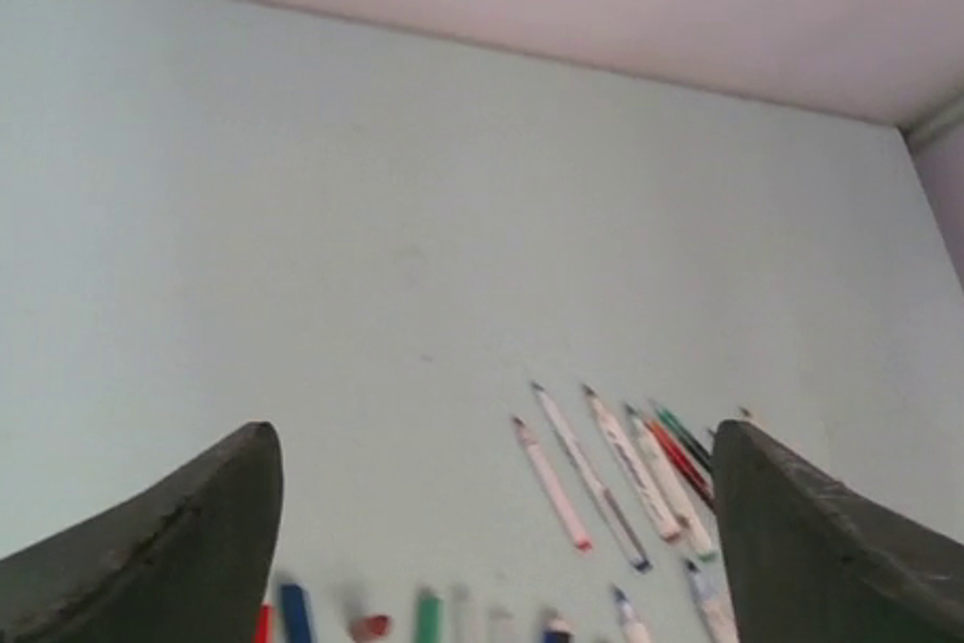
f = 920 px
the white-barrelled pen @ <554, 414> lateral position vs fingertips (inches) = right 1
TCP to the white-barrelled pen @ <554, 414> along tool axis (inches) = 10
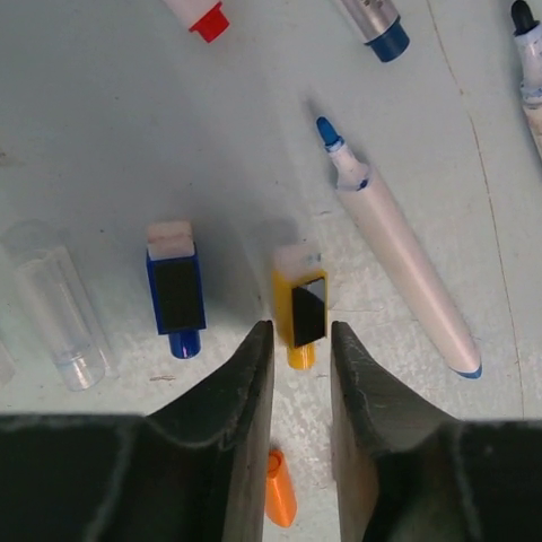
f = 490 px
the dark blue cap @ <392, 42> lateral position vs fingertips (inches) = right 1
TCP to the red cap @ <212, 23> along tool axis (inches) = 1
